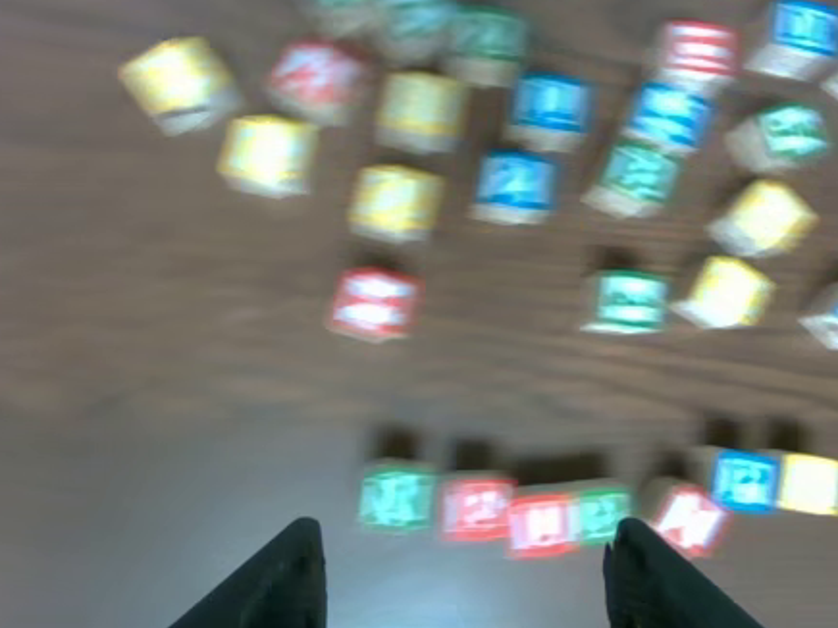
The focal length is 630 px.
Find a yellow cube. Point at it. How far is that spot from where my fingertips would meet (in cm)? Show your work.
Where the fingertips would meet: at (454, 555), depth ≈ 9.5 cm
Yellow cube: at (393, 209), depth ≈ 32.7 cm
Forward = object depth − fingertip depth = 32.7 − 9.5 = 23.2 cm
Right of the fingertips ≈ -3.4 cm
Down from the fingertips ≈ -9.9 cm
Straight-line distance = √(forward² + right² + down²) = √(23.2² + (-3.4)² + (-9.9)²) = 25.5 cm
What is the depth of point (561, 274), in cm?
36.6
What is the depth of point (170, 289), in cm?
34.0
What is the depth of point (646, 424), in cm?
36.5
